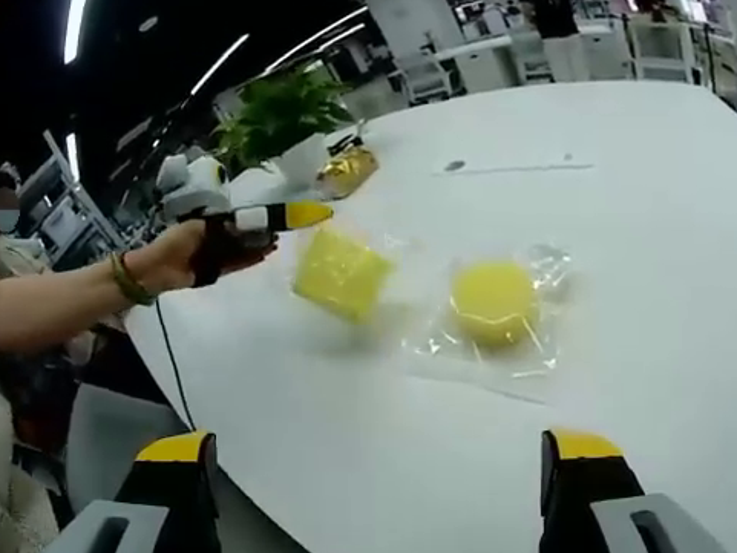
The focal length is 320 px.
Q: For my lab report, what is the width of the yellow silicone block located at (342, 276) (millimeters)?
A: 88 millimeters.
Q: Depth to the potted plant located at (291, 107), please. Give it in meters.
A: 0.693 meters.
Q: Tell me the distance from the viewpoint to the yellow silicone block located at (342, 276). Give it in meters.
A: 0.330 meters.
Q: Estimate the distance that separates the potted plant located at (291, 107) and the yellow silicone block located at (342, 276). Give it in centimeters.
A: 60.5 centimeters.
